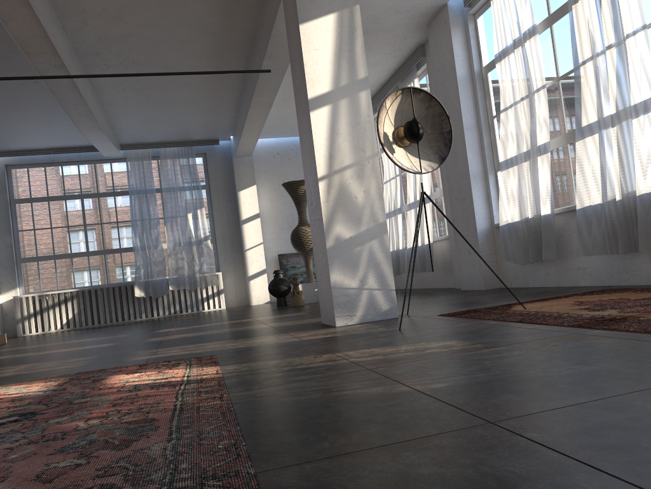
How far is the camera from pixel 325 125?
5.00 meters

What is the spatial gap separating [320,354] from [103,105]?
8619 millimetres

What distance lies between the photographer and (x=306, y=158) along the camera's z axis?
17.4 ft

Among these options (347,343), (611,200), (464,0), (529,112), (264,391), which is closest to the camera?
(264,391)

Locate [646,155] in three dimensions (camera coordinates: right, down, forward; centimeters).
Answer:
(255, -87, 484)

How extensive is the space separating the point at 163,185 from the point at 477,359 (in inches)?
458

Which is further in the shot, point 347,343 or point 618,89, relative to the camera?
point 618,89

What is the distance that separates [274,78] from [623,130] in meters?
5.10

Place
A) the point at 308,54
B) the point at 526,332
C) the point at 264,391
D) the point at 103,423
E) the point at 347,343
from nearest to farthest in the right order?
the point at 103,423 → the point at 264,391 → the point at 526,332 → the point at 347,343 → the point at 308,54

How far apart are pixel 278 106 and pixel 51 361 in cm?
758

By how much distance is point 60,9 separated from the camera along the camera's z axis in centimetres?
667

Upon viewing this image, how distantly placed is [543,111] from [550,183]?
834 mm

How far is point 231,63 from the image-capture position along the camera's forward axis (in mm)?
8912

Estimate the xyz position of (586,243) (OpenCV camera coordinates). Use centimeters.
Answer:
(234, -13, 556)

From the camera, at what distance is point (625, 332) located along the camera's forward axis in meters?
2.69

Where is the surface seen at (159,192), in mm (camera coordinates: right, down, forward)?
(-4430, -1493, 13105)

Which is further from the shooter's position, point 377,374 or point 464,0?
point 464,0

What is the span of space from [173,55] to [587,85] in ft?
19.0

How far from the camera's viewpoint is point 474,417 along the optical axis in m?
1.57

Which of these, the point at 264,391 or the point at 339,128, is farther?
the point at 339,128

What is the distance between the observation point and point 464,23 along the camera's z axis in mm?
7795

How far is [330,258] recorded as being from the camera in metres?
4.94

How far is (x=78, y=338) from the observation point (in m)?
8.27
